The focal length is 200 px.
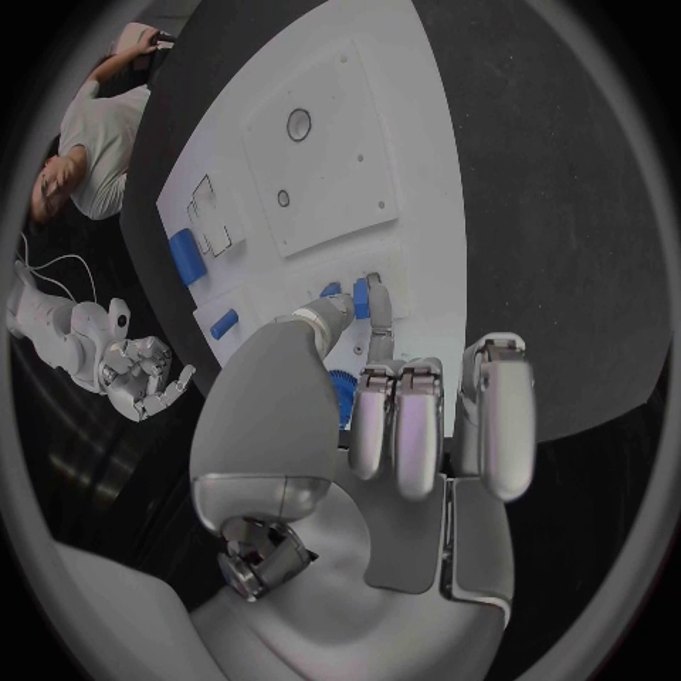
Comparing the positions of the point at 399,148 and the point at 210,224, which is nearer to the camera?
the point at 399,148

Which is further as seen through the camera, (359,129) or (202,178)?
(202,178)

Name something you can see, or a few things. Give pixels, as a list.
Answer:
- small peg (361, 297)

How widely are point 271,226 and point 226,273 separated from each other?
0.101 meters

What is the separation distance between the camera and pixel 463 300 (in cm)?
13.9

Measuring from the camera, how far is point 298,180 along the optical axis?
131mm

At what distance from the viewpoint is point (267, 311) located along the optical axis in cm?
21.8

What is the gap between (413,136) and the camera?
0.098 metres

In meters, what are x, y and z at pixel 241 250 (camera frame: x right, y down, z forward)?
(-0.113, -0.081, 0.189)

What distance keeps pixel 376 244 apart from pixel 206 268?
230 mm

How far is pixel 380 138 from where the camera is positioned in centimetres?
10.2

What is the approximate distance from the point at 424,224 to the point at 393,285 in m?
0.045

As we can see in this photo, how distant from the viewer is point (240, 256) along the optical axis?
0.194 m

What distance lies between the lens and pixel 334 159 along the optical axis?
116 millimetres

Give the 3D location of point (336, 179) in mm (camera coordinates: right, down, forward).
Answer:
(-5, -95, 123)

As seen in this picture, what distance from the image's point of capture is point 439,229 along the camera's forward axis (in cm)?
12.2

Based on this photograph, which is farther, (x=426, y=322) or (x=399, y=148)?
(x=426, y=322)

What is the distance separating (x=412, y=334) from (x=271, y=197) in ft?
0.519
